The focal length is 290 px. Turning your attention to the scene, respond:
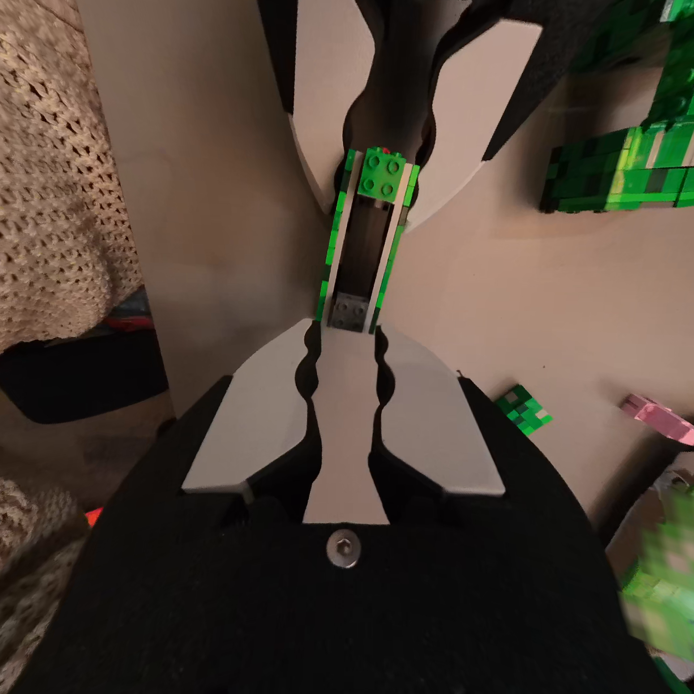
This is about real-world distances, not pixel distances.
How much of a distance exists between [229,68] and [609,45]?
17.8cm

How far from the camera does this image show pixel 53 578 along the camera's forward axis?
0.572 ft

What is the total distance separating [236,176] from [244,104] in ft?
0.11

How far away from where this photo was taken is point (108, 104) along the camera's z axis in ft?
0.50

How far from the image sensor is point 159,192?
6.72 inches

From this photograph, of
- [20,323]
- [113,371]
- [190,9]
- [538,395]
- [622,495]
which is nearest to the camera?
[190,9]

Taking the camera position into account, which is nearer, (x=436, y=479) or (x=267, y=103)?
(x=436, y=479)

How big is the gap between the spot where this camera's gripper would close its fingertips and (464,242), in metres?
0.10

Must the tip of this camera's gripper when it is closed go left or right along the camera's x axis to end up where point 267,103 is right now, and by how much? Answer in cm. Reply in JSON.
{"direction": "left", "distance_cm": 4.3}

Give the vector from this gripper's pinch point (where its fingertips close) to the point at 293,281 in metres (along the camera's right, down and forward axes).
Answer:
(-0.036, -0.034, 0.052)

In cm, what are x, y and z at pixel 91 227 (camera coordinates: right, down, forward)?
(-16.9, -7.9, 19.2)

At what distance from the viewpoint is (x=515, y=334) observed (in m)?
0.22

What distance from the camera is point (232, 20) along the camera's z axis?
0.14 m

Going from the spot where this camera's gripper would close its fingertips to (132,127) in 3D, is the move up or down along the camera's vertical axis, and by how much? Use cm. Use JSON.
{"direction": "up", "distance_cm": 10.9}

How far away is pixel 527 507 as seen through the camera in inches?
2.33

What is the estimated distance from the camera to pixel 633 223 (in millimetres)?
186

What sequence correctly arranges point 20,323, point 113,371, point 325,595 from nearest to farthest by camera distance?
point 325,595, point 20,323, point 113,371

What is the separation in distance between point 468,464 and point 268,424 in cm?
5.0

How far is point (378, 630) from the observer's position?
0.04 metres

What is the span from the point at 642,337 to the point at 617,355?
2.0 cm

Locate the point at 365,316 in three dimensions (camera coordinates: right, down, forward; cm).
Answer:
(0.9, -1.5, 14.4)

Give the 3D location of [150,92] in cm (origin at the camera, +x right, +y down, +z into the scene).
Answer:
(-10.2, -13.2, 15.1)

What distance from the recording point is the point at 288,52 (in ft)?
0.33

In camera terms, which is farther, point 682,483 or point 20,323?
point 682,483

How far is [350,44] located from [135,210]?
151 millimetres

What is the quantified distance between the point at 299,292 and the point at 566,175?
167mm

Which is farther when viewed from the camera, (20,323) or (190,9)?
(20,323)
